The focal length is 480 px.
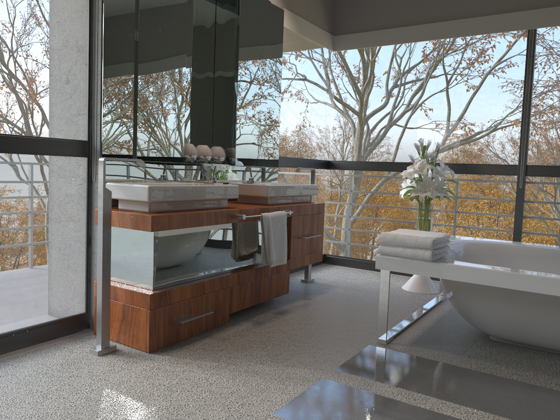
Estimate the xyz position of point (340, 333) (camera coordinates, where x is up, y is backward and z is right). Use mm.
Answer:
(-767, -2902, 362)

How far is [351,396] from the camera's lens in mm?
2087

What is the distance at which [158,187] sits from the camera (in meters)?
2.53

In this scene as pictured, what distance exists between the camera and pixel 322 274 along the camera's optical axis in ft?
15.0

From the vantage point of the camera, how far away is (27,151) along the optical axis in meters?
2.43

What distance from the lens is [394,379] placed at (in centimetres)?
227

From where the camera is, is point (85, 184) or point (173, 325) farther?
point (85, 184)

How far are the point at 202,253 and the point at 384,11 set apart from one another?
3.13m

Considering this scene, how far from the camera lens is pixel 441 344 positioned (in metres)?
2.77

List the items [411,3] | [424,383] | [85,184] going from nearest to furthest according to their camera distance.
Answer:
[424,383] → [411,3] → [85,184]

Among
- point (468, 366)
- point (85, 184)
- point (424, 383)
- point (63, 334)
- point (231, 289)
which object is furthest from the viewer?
point (85, 184)

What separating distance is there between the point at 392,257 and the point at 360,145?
1482cm

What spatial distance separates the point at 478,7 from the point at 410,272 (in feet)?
9.00

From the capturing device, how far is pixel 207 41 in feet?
12.0

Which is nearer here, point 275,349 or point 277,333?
point 275,349

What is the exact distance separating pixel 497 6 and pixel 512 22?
19 cm

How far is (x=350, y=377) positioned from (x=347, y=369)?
0.09 m

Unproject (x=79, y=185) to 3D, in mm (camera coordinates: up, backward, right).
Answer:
(254, -6328, -2623)

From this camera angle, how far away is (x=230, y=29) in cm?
365

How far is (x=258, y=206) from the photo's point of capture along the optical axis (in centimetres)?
332

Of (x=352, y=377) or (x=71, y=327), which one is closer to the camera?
(x=352, y=377)

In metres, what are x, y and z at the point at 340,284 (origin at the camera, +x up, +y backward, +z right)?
(-0.68, -4.19, 0.52)

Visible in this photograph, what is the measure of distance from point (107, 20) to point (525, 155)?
3323 millimetres
